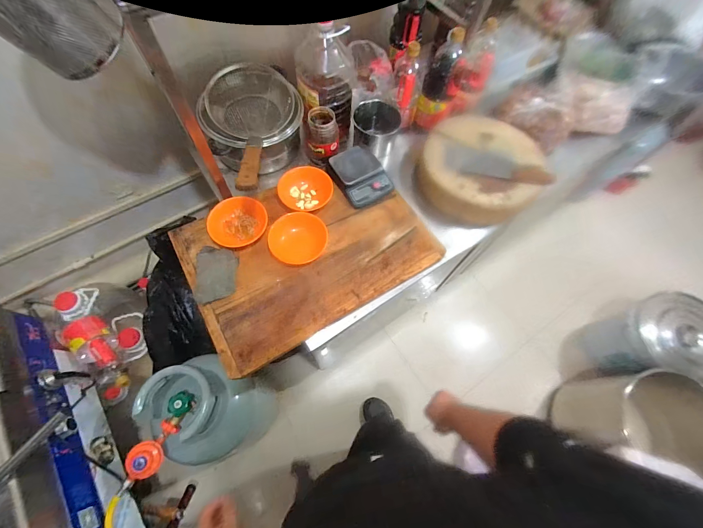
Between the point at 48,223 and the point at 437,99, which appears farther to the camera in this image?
the point at 48,223

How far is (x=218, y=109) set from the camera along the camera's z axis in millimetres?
873

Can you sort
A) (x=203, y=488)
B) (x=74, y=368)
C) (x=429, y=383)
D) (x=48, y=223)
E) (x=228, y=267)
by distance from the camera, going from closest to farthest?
(x=228, y=267) → (x=74, y=368) → (x=48, y=223) → (x=203, y=488) → (x=429, y=383)

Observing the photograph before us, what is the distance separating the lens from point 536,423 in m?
0.416

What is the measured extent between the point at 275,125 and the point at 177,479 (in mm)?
1552

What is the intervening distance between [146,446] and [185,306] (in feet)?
1.503

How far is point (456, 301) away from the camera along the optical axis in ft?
5.964

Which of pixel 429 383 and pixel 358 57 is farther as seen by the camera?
pixel 429 383

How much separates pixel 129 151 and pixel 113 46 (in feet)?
2.159

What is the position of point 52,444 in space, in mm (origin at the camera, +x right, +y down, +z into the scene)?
(-739, 445, 750)

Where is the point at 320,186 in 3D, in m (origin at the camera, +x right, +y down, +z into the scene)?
(-0.091, -0.227, 0.885)

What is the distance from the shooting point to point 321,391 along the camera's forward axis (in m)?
1.562

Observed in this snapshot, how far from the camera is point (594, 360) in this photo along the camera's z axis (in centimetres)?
156.6

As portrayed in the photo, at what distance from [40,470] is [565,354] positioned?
212.1 cm

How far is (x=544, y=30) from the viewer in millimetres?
1388

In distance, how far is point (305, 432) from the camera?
1490mm

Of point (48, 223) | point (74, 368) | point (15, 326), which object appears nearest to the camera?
point (15, 326)

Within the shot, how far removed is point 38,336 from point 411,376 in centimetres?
152.2

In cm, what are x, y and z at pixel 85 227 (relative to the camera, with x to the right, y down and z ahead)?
(-113.2, -15.6, 129.0)

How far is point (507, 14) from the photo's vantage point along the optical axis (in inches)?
50.46

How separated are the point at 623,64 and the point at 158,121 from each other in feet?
5.346

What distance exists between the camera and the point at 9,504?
1.982 ft

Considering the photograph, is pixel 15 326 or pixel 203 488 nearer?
pixel 15 326
